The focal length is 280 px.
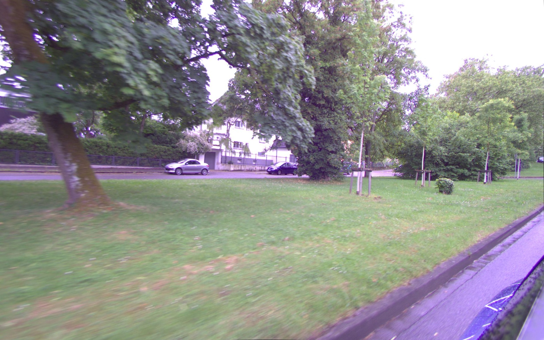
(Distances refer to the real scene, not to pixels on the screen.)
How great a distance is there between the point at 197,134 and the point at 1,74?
25.3 meters

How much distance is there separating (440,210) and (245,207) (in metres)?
5.72

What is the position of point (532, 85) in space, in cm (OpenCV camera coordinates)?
(3323, -983, 3537)

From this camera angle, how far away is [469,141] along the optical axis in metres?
26.8

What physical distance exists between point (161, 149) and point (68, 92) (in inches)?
929

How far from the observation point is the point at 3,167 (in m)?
19.1

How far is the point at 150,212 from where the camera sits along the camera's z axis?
656cm

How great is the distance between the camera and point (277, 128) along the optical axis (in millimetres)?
7173

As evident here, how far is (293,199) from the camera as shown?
9.41 meters

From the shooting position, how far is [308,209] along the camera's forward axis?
292 inches

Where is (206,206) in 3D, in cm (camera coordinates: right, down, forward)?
(-168, 105, 768)

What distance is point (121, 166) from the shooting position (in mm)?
24819

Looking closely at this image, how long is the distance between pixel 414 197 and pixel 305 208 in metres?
6.04

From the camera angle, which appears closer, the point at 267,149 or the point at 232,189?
the point at 232,189

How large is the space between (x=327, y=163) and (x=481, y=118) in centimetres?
1215

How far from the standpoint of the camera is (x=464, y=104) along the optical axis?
4053 cm

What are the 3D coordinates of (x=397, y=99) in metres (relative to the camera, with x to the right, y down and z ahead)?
(10.72, -5.37, 23.33)

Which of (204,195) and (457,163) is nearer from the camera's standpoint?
(204,195)

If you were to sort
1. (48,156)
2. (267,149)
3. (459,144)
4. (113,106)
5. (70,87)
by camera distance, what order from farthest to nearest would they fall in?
1. (459,144)
2. (48,156)
3. (267,149)
4. (113,106)
5. (70,87)

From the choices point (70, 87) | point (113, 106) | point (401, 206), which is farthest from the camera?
point (401, 206)

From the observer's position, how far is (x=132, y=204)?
6826mm

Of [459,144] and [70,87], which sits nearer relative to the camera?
[70,87]

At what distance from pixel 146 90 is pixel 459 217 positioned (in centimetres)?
801
